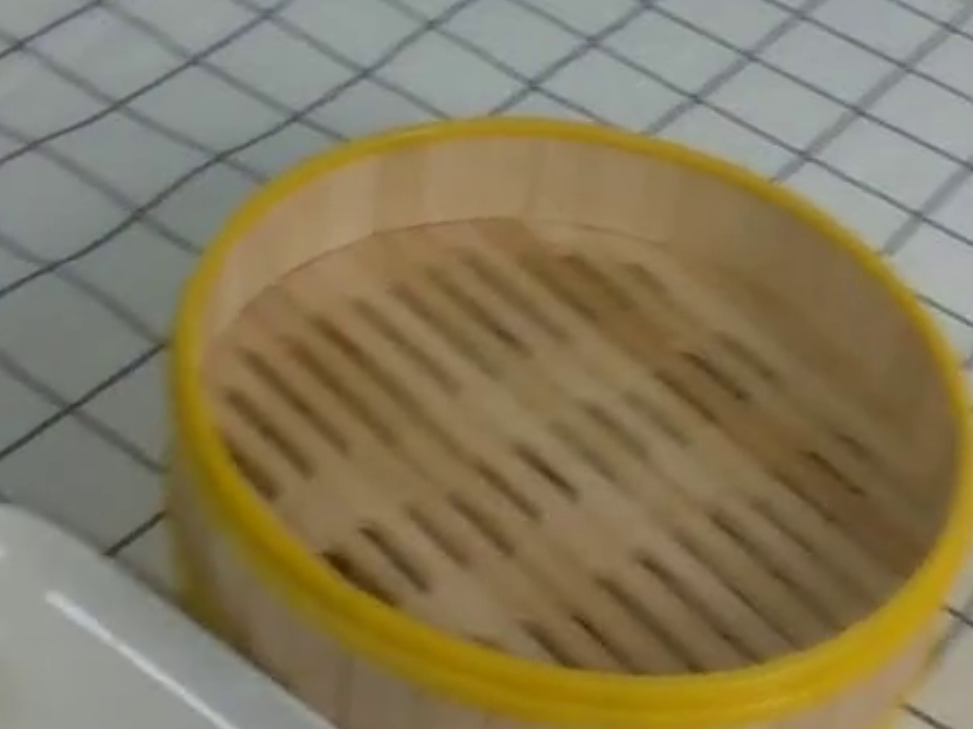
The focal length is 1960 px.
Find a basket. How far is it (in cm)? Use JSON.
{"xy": [576, 480], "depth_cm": 56.2}
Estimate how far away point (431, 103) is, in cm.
73.5
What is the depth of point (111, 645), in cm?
51.7
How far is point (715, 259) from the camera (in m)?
0.625
